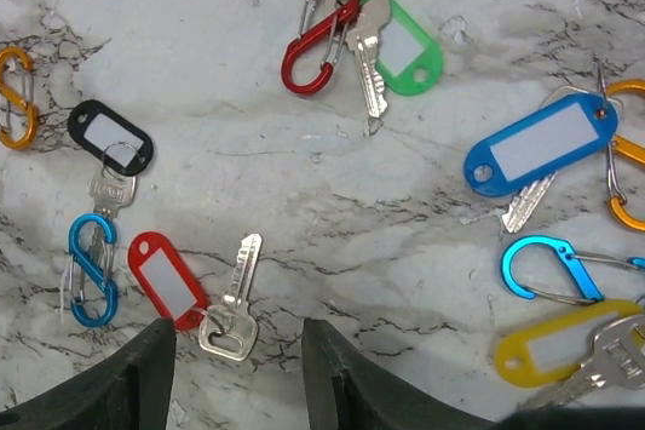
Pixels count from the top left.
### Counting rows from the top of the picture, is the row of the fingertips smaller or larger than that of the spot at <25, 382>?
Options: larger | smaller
smaller

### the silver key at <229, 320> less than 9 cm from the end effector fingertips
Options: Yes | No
Yes

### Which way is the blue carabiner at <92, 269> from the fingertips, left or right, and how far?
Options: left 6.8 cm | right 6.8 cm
left 6.8 cm

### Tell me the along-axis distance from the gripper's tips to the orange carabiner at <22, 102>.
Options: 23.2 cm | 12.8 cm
12.8 cm

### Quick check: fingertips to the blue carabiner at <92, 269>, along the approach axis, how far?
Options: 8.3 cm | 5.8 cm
5.8 cm

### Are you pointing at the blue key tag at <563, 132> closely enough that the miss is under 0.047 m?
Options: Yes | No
No

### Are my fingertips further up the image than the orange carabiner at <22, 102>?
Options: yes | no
no

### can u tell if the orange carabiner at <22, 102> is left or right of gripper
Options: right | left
left

